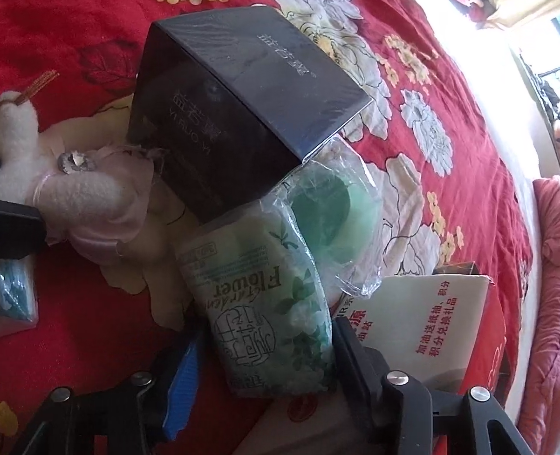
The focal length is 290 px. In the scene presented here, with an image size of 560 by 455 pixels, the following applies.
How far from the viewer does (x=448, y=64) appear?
0.38 m

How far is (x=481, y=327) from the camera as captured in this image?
0.09 meters

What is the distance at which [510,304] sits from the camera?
0.31 metres

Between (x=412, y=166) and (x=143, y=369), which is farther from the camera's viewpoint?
(x=412, y=166)

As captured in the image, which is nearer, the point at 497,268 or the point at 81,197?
the point at 81,197

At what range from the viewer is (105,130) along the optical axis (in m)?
0.12

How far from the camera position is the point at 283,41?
0.10 metres

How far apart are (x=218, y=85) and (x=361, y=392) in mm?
101

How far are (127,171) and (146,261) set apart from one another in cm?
4.4

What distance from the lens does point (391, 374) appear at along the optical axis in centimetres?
7.4

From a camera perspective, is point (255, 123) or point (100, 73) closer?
point (255, 123)

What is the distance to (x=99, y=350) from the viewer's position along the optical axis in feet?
0.31

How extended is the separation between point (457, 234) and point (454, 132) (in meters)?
0.16

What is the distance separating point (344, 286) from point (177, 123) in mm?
91

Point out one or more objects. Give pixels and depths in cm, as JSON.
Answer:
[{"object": "soft green-and-white tissue pack", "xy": [265, 321], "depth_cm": 9.9}]

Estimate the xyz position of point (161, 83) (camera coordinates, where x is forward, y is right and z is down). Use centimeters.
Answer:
(9.0, -4.2, -5.4)

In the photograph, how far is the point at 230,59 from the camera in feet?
0.28

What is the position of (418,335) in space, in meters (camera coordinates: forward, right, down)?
(0.101, 0.056, 0.043)
